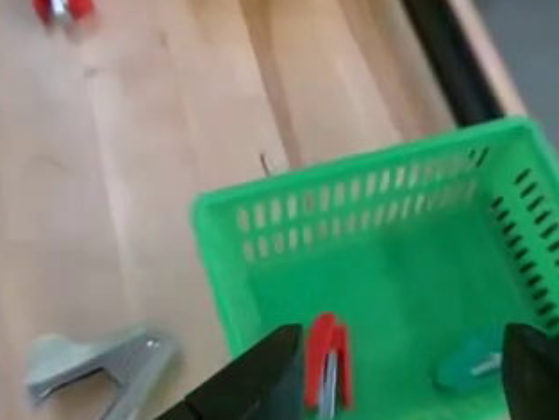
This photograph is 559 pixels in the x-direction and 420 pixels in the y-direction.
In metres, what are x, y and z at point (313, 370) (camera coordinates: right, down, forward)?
(0.014, 0.065, 0.231)

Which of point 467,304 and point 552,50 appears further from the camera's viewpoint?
point 552,50

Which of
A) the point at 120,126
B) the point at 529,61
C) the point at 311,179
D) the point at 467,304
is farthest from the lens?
the point at 529,61

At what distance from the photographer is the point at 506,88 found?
1.016 feet

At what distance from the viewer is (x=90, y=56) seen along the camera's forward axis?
328 millimetres

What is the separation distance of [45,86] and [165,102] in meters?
0.061

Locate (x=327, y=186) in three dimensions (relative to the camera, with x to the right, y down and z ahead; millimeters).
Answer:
(21, -9, 238)

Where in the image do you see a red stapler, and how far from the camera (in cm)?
(324, 365), 23.4 cm

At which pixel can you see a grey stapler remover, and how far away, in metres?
[93, 363], 0.233 metres

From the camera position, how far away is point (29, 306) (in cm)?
26.5

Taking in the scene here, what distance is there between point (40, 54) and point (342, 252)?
19.3 cm

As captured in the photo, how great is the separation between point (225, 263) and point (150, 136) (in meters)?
0.107

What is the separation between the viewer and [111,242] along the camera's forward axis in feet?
0.916

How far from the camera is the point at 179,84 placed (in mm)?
321

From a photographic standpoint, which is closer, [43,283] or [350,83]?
[43,283]

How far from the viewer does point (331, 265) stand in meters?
0.271

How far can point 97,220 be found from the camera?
11.19 inches

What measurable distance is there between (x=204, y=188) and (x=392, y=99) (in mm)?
114

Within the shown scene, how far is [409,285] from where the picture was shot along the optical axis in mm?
267
